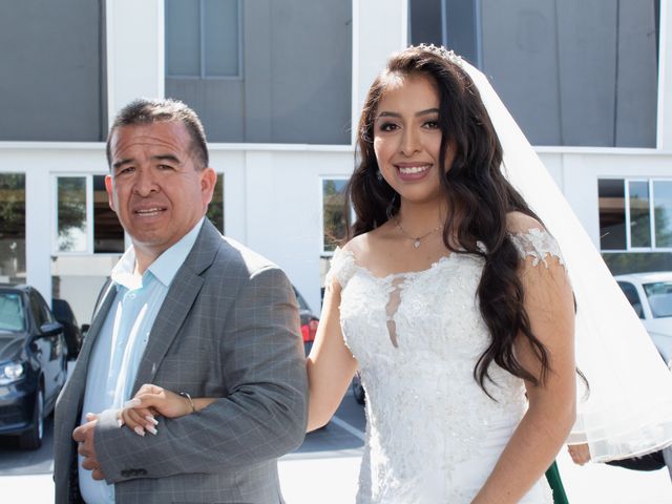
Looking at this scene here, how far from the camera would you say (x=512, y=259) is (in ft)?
7.21

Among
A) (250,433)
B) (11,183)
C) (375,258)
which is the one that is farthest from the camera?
(11,183)

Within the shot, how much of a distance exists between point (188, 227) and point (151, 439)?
72 cm

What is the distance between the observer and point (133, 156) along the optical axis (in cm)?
253

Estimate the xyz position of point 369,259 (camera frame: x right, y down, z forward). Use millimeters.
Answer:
(106, 25, 2635)

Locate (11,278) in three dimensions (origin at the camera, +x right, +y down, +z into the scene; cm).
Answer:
(-604, 50, 1535)

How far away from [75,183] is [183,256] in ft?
45.5

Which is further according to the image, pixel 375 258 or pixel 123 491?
pixel 375 258

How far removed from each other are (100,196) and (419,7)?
24.4 feet

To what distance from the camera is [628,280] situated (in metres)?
11.0

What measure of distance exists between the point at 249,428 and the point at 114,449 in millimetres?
351

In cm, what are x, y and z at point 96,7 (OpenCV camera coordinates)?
(-455, -463, 1566)

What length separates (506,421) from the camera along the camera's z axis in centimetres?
228

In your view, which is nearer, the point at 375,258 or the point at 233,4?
the point at 375,258

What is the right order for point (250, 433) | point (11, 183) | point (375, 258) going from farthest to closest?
point (11, 183) → point (375, 258) → point (250, 433)

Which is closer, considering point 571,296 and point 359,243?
point 571,296

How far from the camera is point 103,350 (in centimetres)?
256

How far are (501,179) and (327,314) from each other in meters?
0.72

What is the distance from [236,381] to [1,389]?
619cm

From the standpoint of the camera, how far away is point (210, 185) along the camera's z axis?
267 centimetres

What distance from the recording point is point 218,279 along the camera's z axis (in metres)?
2.38

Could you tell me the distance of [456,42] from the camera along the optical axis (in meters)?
17.0

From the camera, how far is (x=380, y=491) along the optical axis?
2.39 meters
